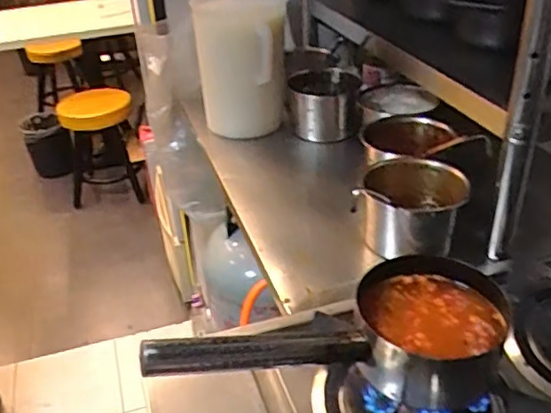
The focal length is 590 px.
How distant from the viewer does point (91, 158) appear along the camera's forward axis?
8.936 ft

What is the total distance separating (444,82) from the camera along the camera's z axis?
1160 millimetres

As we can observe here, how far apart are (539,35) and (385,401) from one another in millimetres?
467

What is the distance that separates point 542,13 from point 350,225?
537 millimetres

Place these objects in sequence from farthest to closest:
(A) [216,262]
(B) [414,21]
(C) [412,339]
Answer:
(A) [216,262], (B) [414,21], (C) [412,339]

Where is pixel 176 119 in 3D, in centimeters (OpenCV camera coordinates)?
(-25.2, -22.2, 149.4)

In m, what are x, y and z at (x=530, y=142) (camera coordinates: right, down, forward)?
(0.331, -0.084, 0.789)

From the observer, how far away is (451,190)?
90.3 centimetres

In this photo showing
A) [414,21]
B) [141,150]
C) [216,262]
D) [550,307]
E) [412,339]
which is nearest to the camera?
[412,339]

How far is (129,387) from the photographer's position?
5.312 feet

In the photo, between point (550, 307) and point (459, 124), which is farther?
point (459, 124)

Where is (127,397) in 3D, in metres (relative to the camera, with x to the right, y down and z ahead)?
(-0.403, 0.519, 1.596)

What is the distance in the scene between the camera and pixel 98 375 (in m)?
1.651

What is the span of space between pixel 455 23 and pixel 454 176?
382 millimetres

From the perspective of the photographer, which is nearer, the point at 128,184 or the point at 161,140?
the point at 161,140

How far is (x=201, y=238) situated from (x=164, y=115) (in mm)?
336

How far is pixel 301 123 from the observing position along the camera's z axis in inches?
48.68

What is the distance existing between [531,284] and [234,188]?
1.958ft

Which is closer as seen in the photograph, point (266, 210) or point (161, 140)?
point (266, 210)

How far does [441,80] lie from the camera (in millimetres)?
1158

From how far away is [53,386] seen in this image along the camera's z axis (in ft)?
5.325

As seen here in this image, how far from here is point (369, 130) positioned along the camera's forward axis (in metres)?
1.069

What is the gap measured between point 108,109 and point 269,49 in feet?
5.616
